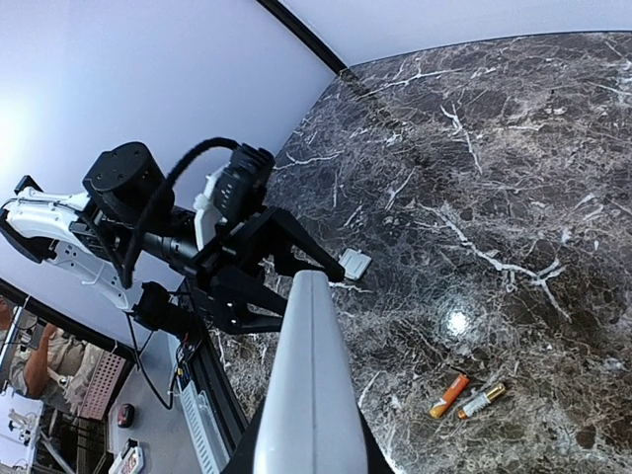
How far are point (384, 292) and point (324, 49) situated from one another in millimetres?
755

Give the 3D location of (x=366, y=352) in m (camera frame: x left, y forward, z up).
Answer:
(-0.064, 0.342, -0.121)

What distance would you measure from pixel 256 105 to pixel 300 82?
0.479 feet

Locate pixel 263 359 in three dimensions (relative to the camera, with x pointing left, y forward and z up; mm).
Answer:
(62, 459, -174)

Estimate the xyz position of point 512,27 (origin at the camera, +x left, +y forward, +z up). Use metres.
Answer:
(-0.342, 0.416, 0.350)

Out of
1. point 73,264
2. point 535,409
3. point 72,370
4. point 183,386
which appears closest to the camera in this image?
point 535,409

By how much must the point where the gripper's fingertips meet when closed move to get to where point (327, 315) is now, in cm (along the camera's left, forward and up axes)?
(-0.6, 0.8, 2.8)

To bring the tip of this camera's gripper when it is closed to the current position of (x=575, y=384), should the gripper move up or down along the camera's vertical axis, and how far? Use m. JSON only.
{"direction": "down", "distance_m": 0.055}

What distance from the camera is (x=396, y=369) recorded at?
30.4cm

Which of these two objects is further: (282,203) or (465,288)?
(282,203)

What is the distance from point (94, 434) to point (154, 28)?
3.79 meters

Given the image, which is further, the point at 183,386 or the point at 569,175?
the point at 183,386

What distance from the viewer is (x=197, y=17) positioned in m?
0.69

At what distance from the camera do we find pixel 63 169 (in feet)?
2.13

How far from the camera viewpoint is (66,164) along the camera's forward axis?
0.65m

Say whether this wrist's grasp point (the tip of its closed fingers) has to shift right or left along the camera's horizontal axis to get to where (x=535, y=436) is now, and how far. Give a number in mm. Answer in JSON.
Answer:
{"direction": "right", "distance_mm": 168}

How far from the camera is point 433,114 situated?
46.4cm

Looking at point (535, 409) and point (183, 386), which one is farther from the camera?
point (183, 386)

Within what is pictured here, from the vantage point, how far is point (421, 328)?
310 mm

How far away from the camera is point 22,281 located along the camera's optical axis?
658mm

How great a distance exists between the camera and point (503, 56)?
40.4 cm

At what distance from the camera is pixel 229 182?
0.21 metres

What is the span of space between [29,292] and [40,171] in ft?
1.05

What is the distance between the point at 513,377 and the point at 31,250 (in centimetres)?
62.8

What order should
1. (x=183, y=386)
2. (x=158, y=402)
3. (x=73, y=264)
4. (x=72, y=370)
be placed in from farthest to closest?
(x=72, y=370)
(x=158, y=402)
(x=183, y=386)
(x=73, y=264)

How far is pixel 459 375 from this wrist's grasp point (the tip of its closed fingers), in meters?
0.21

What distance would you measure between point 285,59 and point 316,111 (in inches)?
7.22
